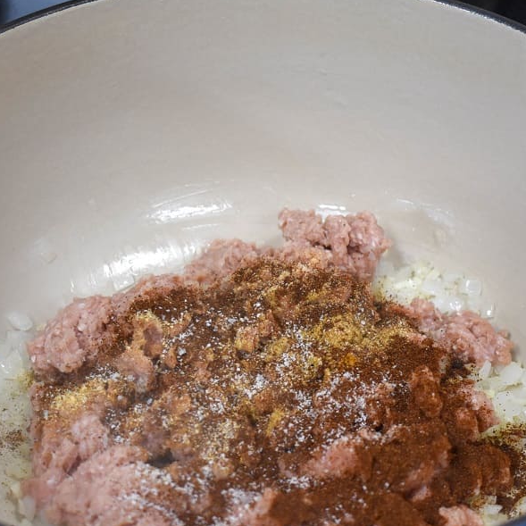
**Question:** Report the depth value at the raw ground meat.
**Answer:** 54.1 cm

**Question:** Can you tell if pixel (279, 89) is more than 100 cm away from the camera? (yes/no)
**Answer:** no

**Question:** Compare the depth of pixel (174, 429) and pixel (206, 94). Which is farther?
**Answer:** pixel (206, 94)

**Question:** What's the depth to pixel (292, 387)?
**Answer:** 54.5 cm

**Question:** Checking: how far is pixel (174, 429) from the raw ground meat at (264, 411)?
**Answer:** 3.2 cm

**Question:** how far is pixel (206, 94) from pixel (279, 89) in real life
**Answer:** 2.8 cm

